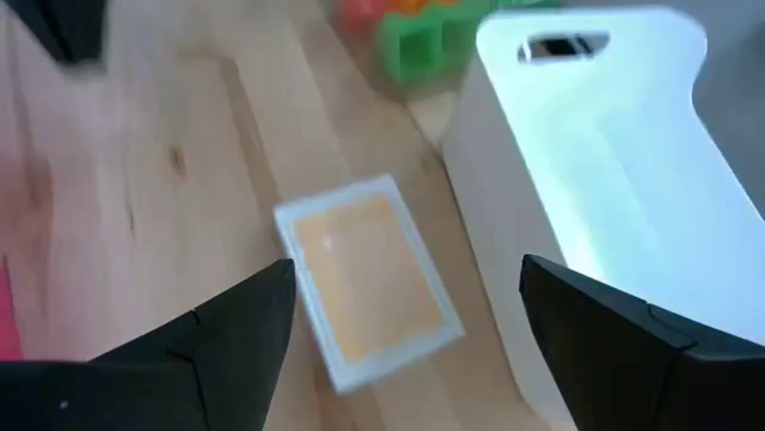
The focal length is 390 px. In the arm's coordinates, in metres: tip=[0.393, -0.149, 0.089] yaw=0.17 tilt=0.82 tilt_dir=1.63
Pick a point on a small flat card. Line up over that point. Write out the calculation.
Small flat card: pixel (367, 279)
Spot straight below the gripper: (382, 328)
Offset right in the image: about -0.007 m
Offset up in the image: about 0.024 m
Image right, in the arm's axes = (cos(yaw), sin(yaw)) = (cos(0.17), sin(0.17)) = (0.986, 0.169)
Image up, in the arm's axes = (-sin(yaw), cos(yaw)) = (-0.169, 0.986)
Move = offset right * image right + offset up * image up = -0.007 * (0.986, 0.169) + 0.024 * (-0.169, 0.986) = (-0.011, 0.022) m
Target = tip + move = (0.393, -0.149) + (-0.011, 0.022) = (0.382, -0.127) m
Distance to move = sqrt((-0.011)^2 + 0.022^2) = 0.025 m
Already lined up (within 0.02 m)? 0.025 >= 0.02, so no
